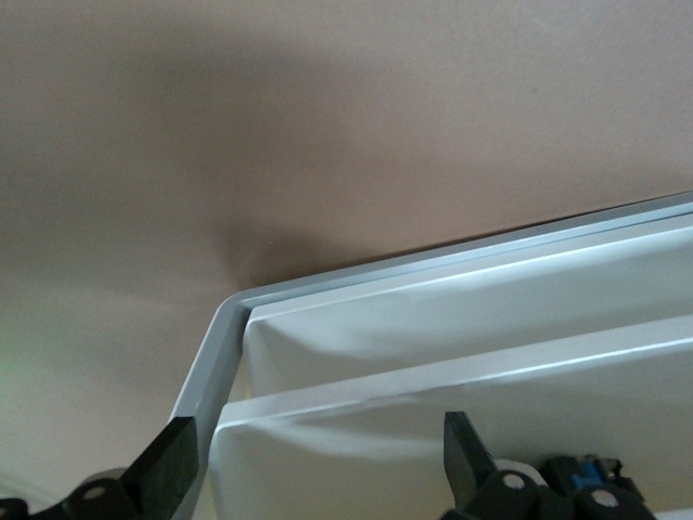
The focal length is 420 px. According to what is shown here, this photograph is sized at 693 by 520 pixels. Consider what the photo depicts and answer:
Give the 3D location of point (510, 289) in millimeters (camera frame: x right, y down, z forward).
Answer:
(83, 13, 216)

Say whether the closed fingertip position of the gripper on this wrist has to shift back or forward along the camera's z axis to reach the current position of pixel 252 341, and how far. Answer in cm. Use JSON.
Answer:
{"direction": "forward", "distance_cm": 5.9}

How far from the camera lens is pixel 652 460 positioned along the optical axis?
177 millimetres

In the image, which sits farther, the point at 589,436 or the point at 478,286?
the point at 478,286

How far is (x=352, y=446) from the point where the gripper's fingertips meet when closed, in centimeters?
1.8

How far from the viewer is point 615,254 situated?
0.21 m

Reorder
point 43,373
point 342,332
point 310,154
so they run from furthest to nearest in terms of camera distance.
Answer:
point 43,373
point 342,332
point 310,154

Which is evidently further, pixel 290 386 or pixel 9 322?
pixel 9 322

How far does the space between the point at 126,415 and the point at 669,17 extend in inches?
15.91

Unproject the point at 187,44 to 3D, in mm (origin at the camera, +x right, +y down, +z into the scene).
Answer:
(-71, -96, 182)

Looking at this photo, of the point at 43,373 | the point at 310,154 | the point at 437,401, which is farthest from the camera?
the point at 43,373

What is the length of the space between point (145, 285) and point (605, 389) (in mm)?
244

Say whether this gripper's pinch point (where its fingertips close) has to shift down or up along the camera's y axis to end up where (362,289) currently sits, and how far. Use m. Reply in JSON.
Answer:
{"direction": "up", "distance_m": 0.049}

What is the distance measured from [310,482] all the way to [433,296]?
4.19 inches

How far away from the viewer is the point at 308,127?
200 mm

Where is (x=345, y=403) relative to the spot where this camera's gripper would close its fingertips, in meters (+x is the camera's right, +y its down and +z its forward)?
(0.009, -0.008, 0.000)

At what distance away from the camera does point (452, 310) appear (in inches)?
8.72

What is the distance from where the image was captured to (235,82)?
190 mm

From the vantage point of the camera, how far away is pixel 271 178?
21.5 cm

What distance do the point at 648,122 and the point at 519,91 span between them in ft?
0.21

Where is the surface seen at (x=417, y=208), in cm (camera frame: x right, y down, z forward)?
(3.6, -3.0, 22.3)

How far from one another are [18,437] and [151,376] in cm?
14.6

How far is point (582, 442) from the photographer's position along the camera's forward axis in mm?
173

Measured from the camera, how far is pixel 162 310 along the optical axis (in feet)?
0.87

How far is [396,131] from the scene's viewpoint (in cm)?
20.1

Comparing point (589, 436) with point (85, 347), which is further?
point (85, 347)

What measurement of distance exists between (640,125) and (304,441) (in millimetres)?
210
